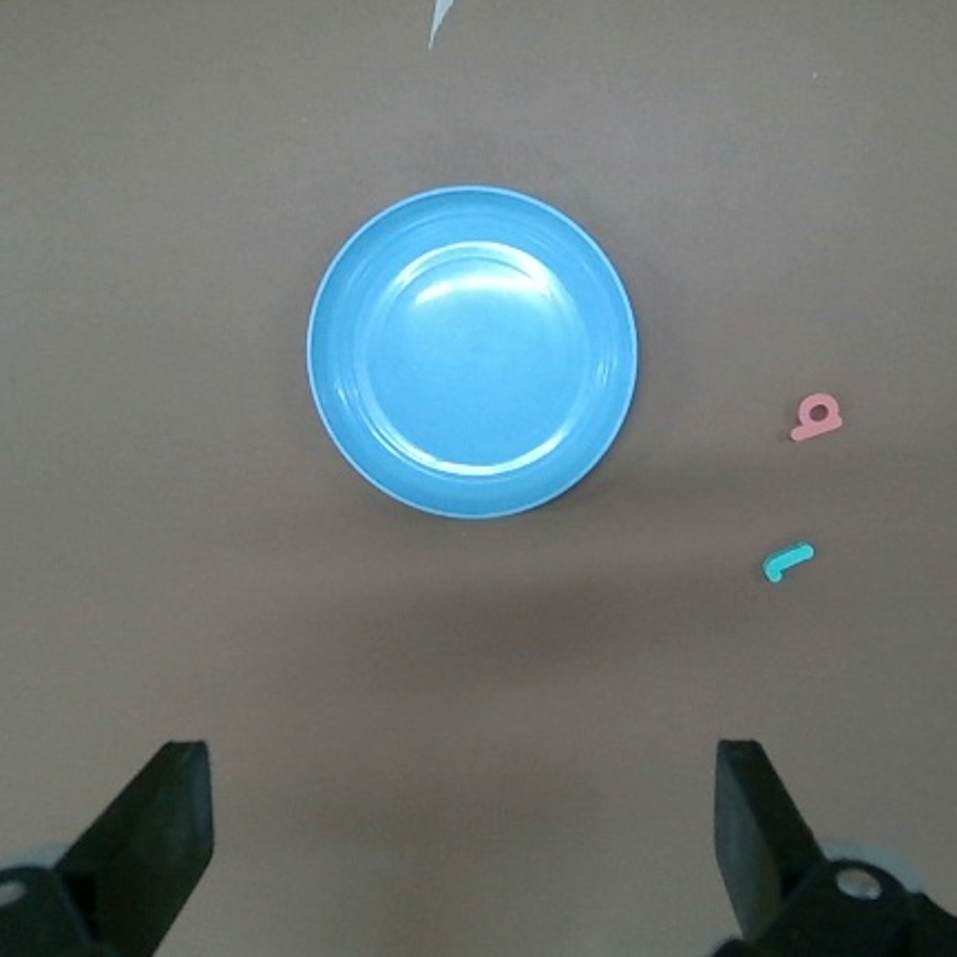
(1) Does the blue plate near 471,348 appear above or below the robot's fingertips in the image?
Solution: The blue plate near 471,348 appears above the robot's fingertips in the image.
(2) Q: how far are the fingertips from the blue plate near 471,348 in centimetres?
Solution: The gap is 38.4 cm.
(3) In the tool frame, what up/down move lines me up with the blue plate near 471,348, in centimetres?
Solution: It's 8.4 cm up.
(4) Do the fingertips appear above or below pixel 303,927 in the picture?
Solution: The fingertips appear above pixel 303,927 in the picture.
